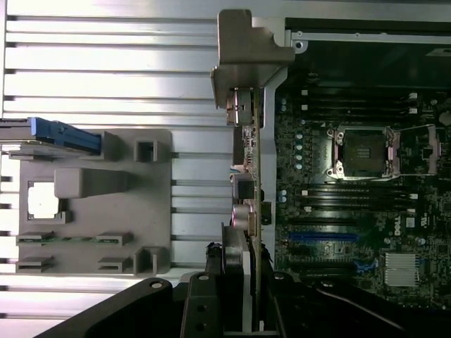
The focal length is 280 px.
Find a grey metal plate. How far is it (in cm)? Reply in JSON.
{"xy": [139, 210], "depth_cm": 39.6}
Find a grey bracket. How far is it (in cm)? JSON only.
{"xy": [251, 58], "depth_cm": 10.3}
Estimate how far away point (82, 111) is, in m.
0.41
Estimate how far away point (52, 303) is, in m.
0.40
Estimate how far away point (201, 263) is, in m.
0.40
